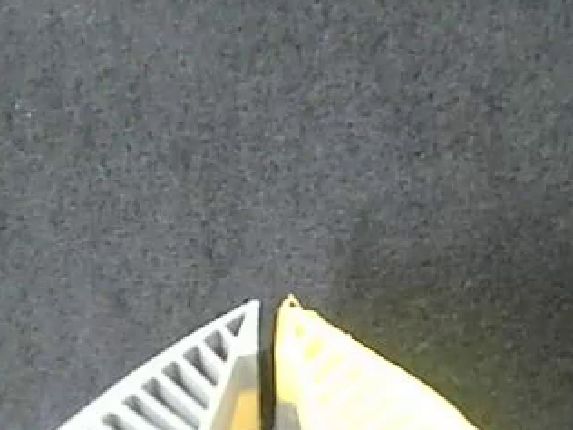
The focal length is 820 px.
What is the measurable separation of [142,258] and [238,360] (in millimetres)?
43

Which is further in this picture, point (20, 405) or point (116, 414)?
point (20, 405)

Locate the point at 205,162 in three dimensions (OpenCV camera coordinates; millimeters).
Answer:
(-14, -9, 144)

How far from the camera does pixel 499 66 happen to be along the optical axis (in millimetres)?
128

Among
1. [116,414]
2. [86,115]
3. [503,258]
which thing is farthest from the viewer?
[86,115]

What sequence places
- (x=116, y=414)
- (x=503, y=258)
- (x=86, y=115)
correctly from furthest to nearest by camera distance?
(x=86, y=115) → (x=503, y=258) → (x=116, y=414)

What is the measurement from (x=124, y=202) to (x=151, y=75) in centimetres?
2.3

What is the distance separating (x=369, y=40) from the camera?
5.28 inches

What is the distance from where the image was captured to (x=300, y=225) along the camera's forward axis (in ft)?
0.455

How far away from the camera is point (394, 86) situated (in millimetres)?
133

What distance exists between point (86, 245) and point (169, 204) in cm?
1.8

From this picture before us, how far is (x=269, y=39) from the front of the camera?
5.49 inches

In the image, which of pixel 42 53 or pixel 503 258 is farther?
pixel 42 53

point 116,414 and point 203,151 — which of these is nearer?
point 116,414

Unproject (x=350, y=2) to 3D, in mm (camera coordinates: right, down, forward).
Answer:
(11, -35, 135)

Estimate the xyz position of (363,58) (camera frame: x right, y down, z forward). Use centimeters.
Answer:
(1.3, -2.6, 13.5)

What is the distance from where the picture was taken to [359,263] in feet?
0.445

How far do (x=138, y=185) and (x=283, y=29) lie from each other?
0.038 m

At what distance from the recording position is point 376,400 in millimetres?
103

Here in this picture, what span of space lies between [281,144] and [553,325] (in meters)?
0.053

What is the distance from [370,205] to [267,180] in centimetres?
1.8

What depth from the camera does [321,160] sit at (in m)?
0.137

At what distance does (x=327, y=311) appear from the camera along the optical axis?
138 millimetres
